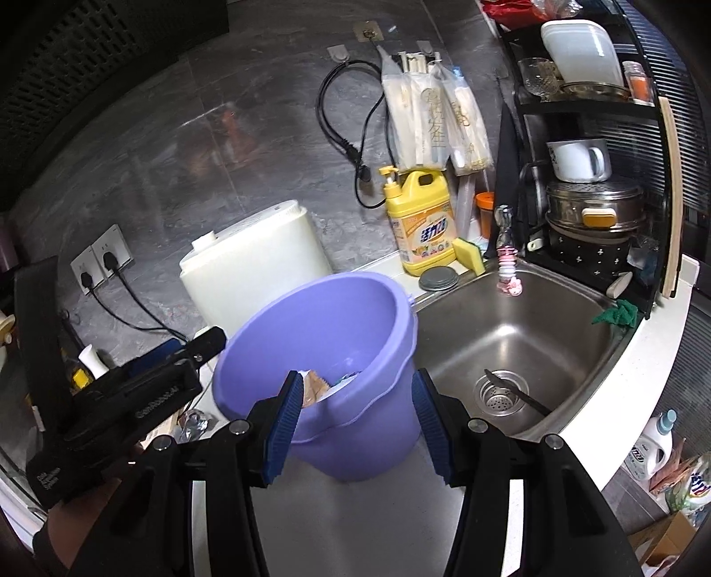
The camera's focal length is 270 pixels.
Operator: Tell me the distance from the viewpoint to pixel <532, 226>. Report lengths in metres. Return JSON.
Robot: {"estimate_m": 0.483}
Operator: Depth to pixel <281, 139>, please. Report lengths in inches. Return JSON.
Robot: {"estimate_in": 17.5}
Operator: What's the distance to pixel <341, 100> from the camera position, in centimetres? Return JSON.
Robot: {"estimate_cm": 44.4}
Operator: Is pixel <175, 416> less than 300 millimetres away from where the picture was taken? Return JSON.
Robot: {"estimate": false}
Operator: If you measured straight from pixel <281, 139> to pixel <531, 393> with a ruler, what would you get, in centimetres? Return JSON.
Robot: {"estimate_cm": 68.5}
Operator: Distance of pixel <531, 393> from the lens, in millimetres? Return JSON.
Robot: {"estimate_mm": 422}
